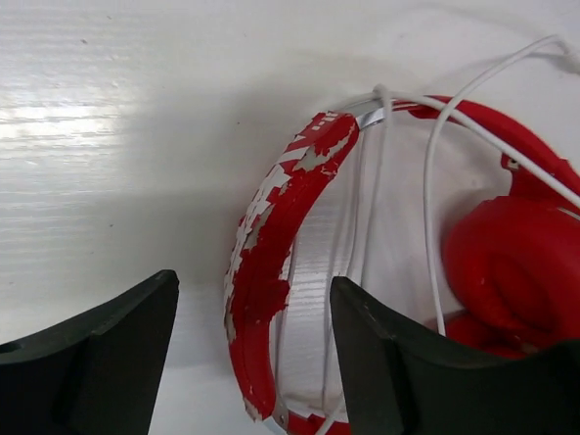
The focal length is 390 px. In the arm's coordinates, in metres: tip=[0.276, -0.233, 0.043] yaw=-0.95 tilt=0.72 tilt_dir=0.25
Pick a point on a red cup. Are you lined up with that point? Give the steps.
Red cup: pixel (516, 265)
Spot straight below the gripper: (251, 281)
Offset right in the image: about 0.116 m
Offset up in the image: about 0.002 m
Image right, in the arm's axes = (cos(yaw), sin(yaw)) = (cos(-0.95), sin(-0.95)) = (0.582, -0.813)
Image up, in the arm's axes = (-sin(yaw), cos(yaw)) = (0.813, 0.582)
Move = offset right * image right + offset up * image up = 0.116 * (0.582, -0.813) + 0.002 * (0.813, 0.582) = (0.069, -0.093) m
New position = tip + move = (0.276, -0.233) + (0.069, -0.093) = (0.345, -0.326) m
Length of the move = sqrt(0.069^2 + (-0.093)^2) = 0.116 m
Lined up (within 0.02 m)? 0.116 >= 0.02, so no
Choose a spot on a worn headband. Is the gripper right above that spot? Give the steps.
Worn headband: pixel (272, 246)
Spot straight below the gripper: (251, 281)
Offset right in the image: about 0.006 m
Offset up in the image: about 0.015 m
Image right, in the arm's axes = (cos(yaw), sin(yaw)) = (cos(-0.95), sin(-0.95)) = (0.582, -0.813)
Image up, in the arm's axes = (-sin(yaw), cos(yaw)) = (0.813, 0.582)
Move = offset right * image right + offset up * image up = 0.006 * (0.582, -0.813) + 0.015 * (0.813, 0.582) = (0.016, 0.004) m
New position = tip + move = (0.276, -0.233) + (0.016, 0.004) = (0.292, -0.229) m
Length of the move = sqrt(0.016^2 + 0.004^2) = 0.016 m
Lined up (within 0.02 m)? 0.016 < 0.02, so yes
